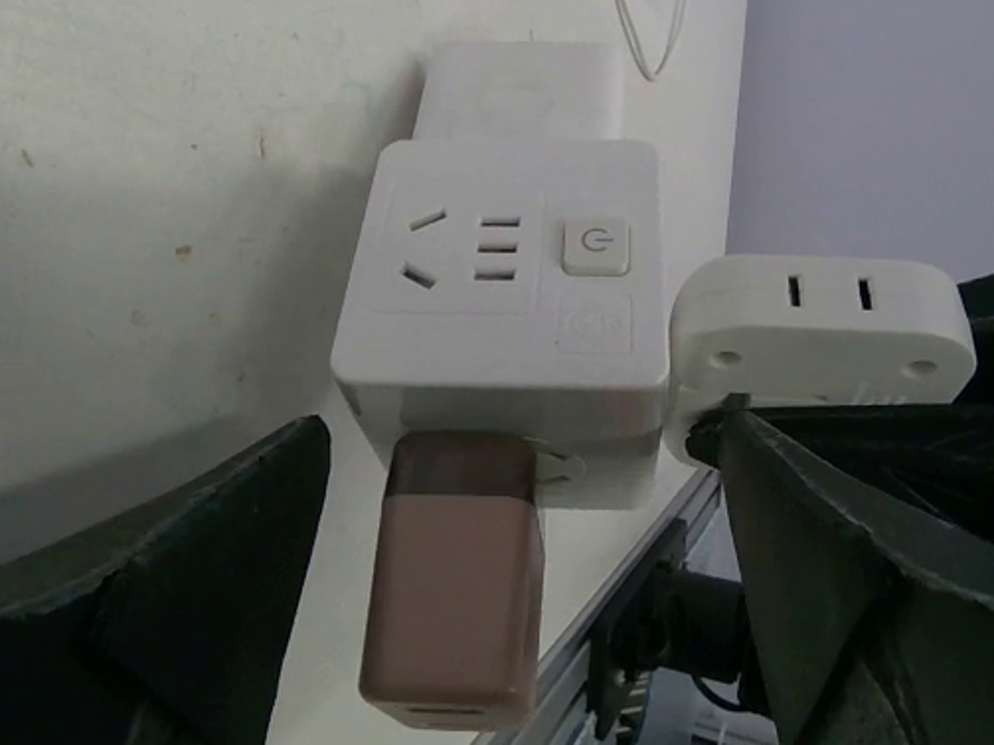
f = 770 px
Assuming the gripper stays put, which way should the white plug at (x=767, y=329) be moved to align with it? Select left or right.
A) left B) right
A
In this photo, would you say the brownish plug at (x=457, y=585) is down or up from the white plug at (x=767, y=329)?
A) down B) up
A
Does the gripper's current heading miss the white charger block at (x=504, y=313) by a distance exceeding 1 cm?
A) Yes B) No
A
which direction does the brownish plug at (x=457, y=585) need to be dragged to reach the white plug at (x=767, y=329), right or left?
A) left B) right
B
